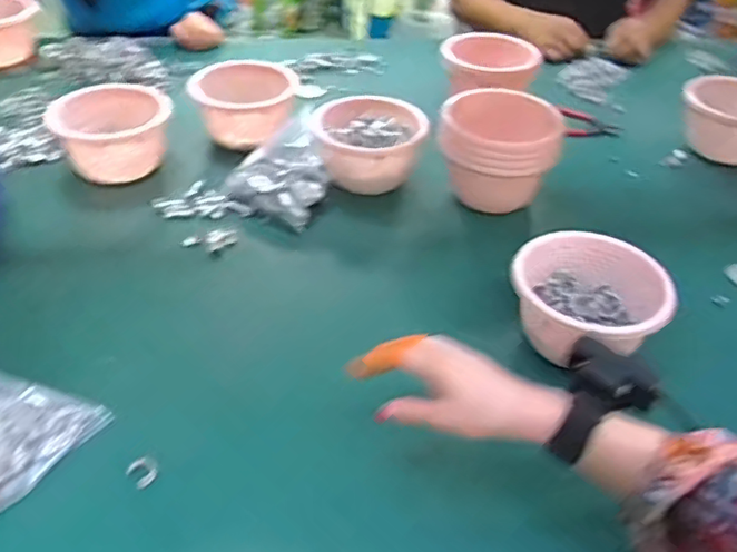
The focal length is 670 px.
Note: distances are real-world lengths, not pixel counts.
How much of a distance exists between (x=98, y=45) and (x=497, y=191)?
768 millimetres

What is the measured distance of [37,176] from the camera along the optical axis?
3.022 ft

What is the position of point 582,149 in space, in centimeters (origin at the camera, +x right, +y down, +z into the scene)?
(32.7, -19.3, 101.1)

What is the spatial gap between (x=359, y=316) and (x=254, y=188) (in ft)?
0.765

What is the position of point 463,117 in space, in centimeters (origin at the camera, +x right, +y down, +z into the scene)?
(13.0, -21.7, 90.9)

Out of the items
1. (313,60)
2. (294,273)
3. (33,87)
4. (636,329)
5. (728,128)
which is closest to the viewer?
(636,329)

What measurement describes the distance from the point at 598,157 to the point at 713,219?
185mm

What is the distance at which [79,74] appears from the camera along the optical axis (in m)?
1.145

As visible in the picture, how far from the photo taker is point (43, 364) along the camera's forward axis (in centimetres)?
66.0

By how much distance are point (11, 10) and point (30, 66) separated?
0.135 m

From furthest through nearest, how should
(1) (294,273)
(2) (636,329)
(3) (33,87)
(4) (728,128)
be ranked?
(3) (33,87) > (4) (728,128) > (1) (294,273) > (2) (636,329)

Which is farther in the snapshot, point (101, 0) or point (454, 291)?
point (101, 0)

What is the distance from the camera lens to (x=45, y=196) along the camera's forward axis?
34.60 inches

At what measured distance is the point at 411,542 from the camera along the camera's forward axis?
60.9cm

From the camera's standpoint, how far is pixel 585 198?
95.1 centimetres

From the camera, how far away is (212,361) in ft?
2.252

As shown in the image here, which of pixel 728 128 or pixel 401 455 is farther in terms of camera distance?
pixel 728 128

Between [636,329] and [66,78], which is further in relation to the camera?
[66,78]

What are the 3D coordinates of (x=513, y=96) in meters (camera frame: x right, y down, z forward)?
(0.194, -0.240, 0.884)

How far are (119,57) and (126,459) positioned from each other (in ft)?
2.658

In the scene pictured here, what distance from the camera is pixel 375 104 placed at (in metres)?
0.968

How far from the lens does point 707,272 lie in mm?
886

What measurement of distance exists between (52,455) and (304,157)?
45.3 centimetres
